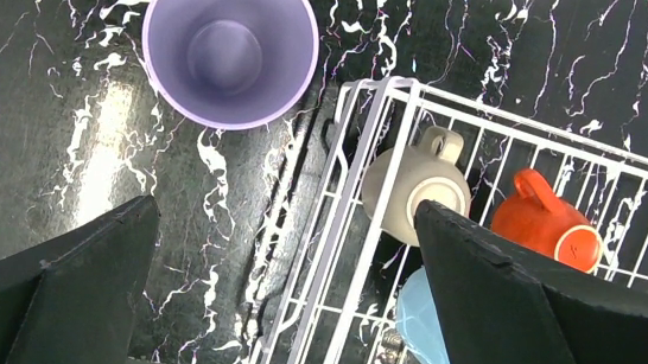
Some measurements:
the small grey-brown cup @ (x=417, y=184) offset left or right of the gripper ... 7.8 cm to the right
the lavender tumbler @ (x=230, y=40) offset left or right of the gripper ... 4.9 cm to the left
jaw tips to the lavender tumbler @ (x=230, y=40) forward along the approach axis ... 20.8 cm
